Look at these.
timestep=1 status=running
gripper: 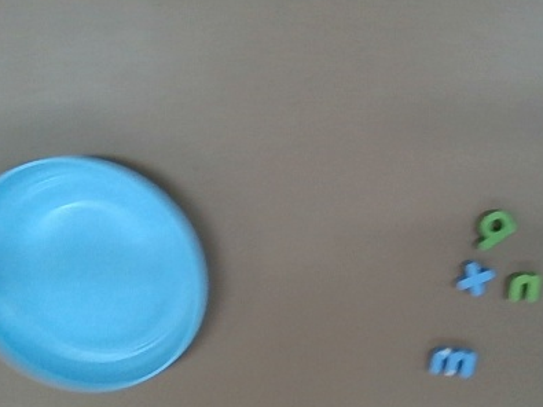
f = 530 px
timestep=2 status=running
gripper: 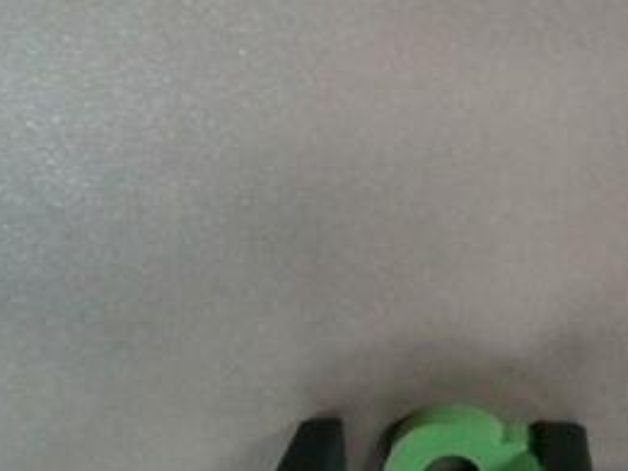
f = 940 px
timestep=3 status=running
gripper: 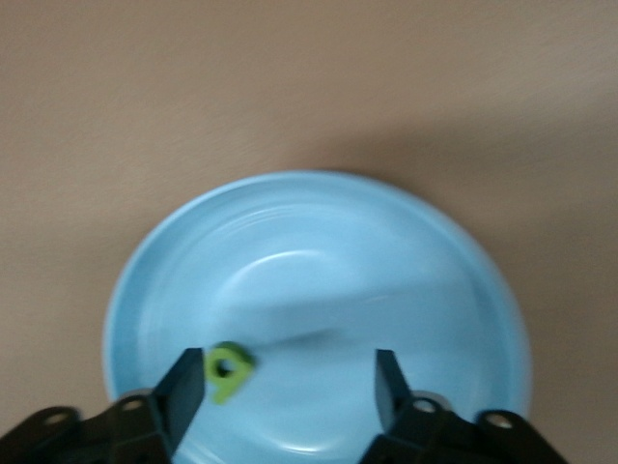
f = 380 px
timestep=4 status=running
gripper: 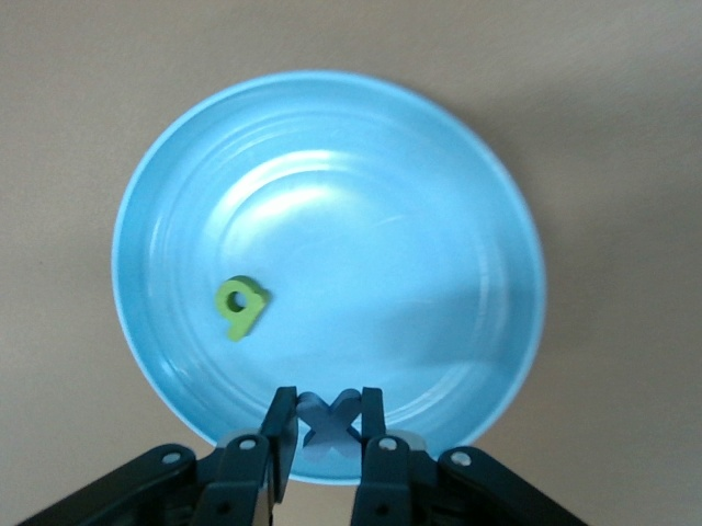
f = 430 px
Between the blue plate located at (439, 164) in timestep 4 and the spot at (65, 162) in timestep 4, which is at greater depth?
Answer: the spot at (65, 162) in timestep 4
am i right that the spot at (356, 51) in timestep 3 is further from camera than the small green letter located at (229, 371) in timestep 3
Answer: no
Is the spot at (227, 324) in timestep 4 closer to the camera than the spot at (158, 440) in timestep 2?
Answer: no
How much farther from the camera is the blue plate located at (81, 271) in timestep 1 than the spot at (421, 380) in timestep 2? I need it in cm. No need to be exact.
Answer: 30 centimeters
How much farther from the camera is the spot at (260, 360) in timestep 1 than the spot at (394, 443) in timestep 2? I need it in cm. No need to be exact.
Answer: 31 centimeters
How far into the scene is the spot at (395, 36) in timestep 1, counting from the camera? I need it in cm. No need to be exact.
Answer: 40 centimeters
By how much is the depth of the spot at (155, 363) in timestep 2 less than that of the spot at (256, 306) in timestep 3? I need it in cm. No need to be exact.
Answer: 3 centimeters
